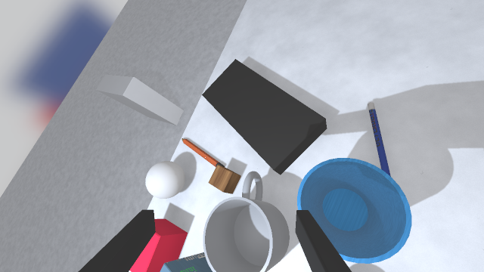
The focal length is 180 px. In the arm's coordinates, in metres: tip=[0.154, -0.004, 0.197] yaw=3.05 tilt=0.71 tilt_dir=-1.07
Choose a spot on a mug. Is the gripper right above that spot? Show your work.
Mug: at (245, 233)
Spot straight below the gripper: (288, 218)
Error right in the image ~ -0.063 m
Error up in the image ~ -0.020 m
Image right, in the arm's axes = (cos(yaw), sin(yaw)) = (cos(3.05), sin(3.05)) = (-0.996, 0.091)
Image up, in the arm's axes = (-sin(yaw), cos(yaw)) = (-0.091, -0.996)
Move = error right * image right + error up * image up = -0.063 * (-0.996, 0.091) + (-0.020) * (-0.091, -0.996) = (0.065, 0.014) m
New position = tip + move = (0.154, -0.004) + (0.065, 0.014) = (0.219, 0.010) m
Distance to move = sqrt(0.065**2 + 0.014**2) = 0.066 m
Lined up (within 0.02 m)? 0.066 >= 0.02, so no
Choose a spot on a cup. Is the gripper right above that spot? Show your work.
Cup: at (357, 208)
Spot straight below the gripper: (288, 218)
Error right in the image ~ 0.084 m
Error up in the image ~ 0.012 m
Image right, in the arm's axes = (cos(yaw), sin(yaw)) = (cos(3.05), sin(3.05)) = (-0.996, 0.091)
Image up, in the arm's axes = (-sin(yaw), cos(yaw)) = (-0.091, -0.996)
Move = error right * image right + error up * image up = 0.084 * (-0.996, 0.091) + 0.012 * (-0.091, -0.996) = (-0.085, -0.004) m
New position = tip + move = (0.154, -0.004) + (-0.085, -0.004) = (0.069, -0.008) m
Distance to move = sqrt((-0.085)**2 + (-0.004)**2) = 0.085 m
Lined up (within 0.02 m)? 0.085 >= 0.02, so no
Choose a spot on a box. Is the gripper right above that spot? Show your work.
Box: at (265, 115)
Spot straight below the gripper: (288, 218)
Error right in the image ~ -0.014 m
Error up in the image ~ 0.146 m
Image right, in the arm's axes = (cos(yaw), sin(yaw)) = (cos(3.05), sin(3.05)) = (-0.996, 0.091)
Image up, in the arm's axes = (-sin(yaw), cos(yaw)) = (-0.091, -0.996)
Move = error right * image right + error up * image up = -0.014 * (-0.996, 0.091) + 0.146 * (-0.091, -0.996) = (0.001, -0.147) m
New position = tip + move = (0.154, -0.004) + (0.001, -0.147) = (0.155, -0.151) m
Distance to move = sqrt(0.001**2 + (-0.147)**2) = 0.147 m
Lined up (within 0.02 m)? 0.147 >= 0.02, so no
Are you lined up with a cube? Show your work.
Cube: at (224, 179)
Spot straight below the gripper: (288, 218)
Error right in the image ~ -0.084 m
Error up in the image ~ 0.055 m
Image right, in the arm's axes = (cos(yaw), sin(yaw)) = (cos(3.05), sin(3.05)) = (-0.996, 0.091)
Image up, in the arm's axes = (-sin(yaw), cos(yaw)) = (-0.091, -0.996)
Move = error right * image right + error up * image up = -0.084 * (-0.996, 0.091) + 0.055 * (-0.091, -0.996) = (0.079, -0.062) m
New position = tip + move = (0.154, -0.004) + (0.079, -0.062) = (0.233, -0.066) m
Distance to move = sqrt(0.079**2 + (-0.062)**2) = 0.100 m
Lined up (within 0.02 m)? 0.100 >= 0.02, so no
